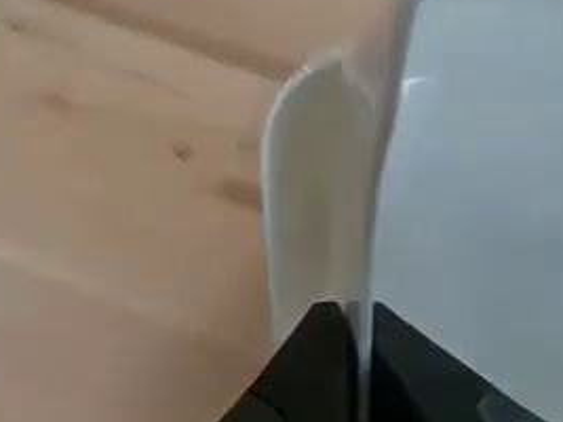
<question>What's the depth to the thin white wall located at (325, 195)?</question>
<answer>approx. 21.6 centimeters</answer>
<question>How much distance separates the camera from pixel (547, 404)?</question>
<answer>approx. 16.7 centimeters</answer>
<question>Measure how far the thin white wall located at (325, 195) and pixel (13, 292) are from each other.</question>
<answer>approx. 10.3 centimeters</answer>
<question>How far from pixel (85, 133) is pixel (547, 404)?</question>
<answer>approx. 15.9 centimeters</answer>
